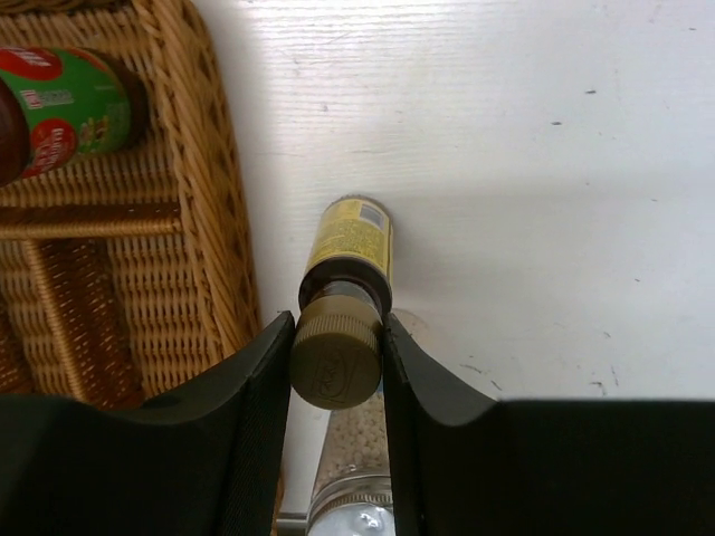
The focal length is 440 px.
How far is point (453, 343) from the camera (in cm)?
29.2
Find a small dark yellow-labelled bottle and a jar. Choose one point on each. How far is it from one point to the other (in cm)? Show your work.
Small dark yellow-labelled bottle: at (346, 287), depth ≈ 15.4 cm
Jar: at (351, 503), depth ≈ 15.1 cm
Gap across the image ≈ 7.5 cm
Depth gap = 15.4 - 15.1 = 0.3 cm
Distance = sqrt(gap across the image^2 + depth gap^2) = sqrt(7.5^2 + 0.3^2) = 7.5 cm
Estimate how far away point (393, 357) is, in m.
0.105
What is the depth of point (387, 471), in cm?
16.0
